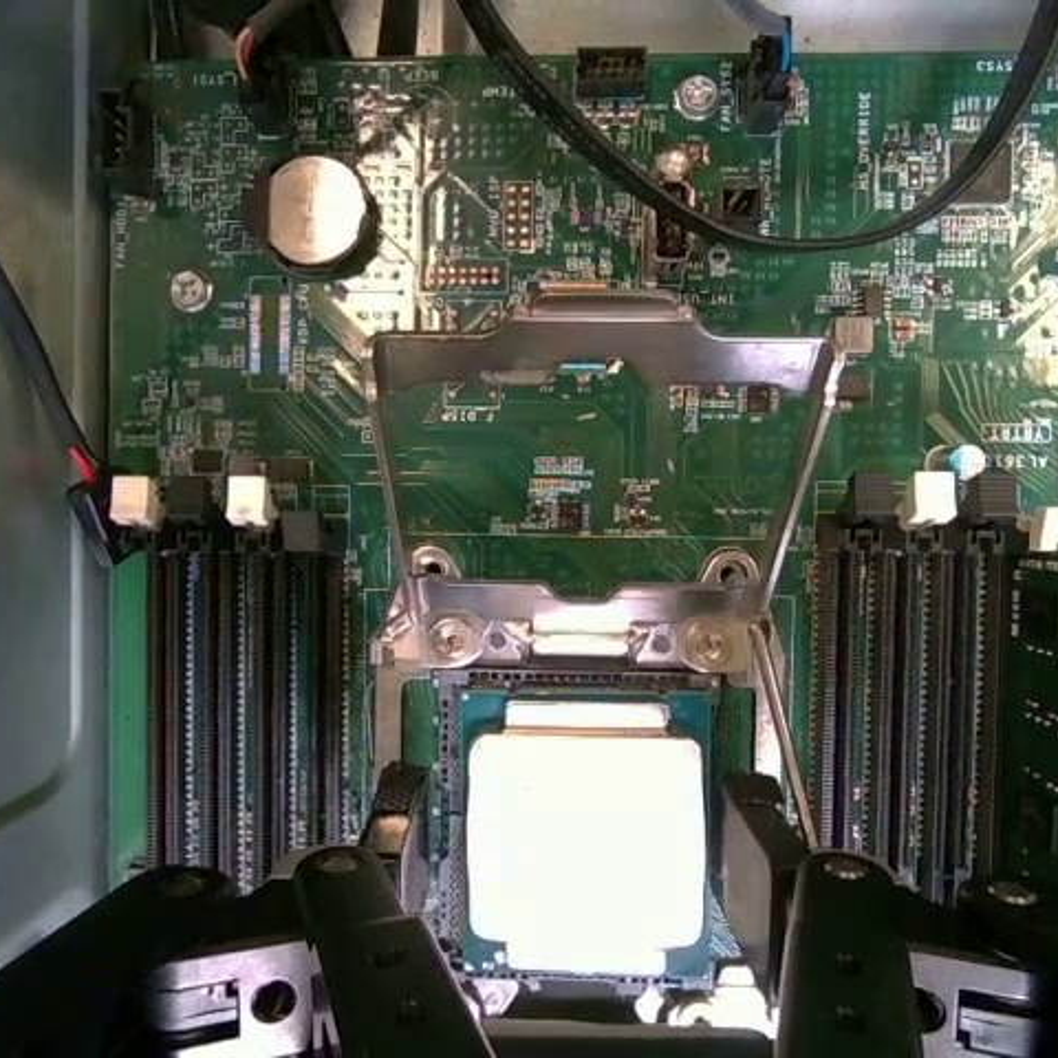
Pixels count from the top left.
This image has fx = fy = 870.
Side to side, the width of the cpu is about 0.043 m.
